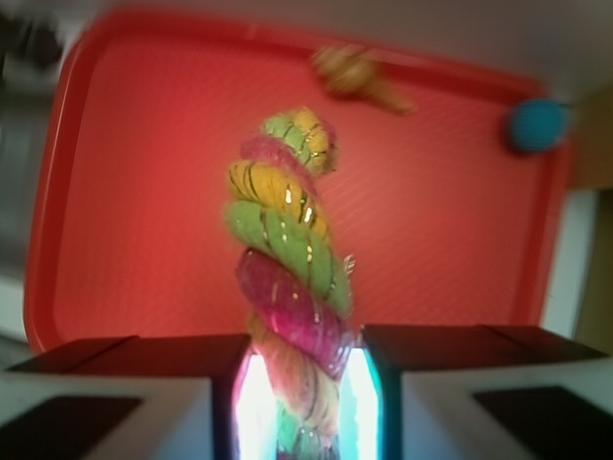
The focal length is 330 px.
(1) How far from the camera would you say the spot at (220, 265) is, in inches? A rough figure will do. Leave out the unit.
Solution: 10
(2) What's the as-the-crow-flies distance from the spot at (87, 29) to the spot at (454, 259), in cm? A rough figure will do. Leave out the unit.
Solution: 35
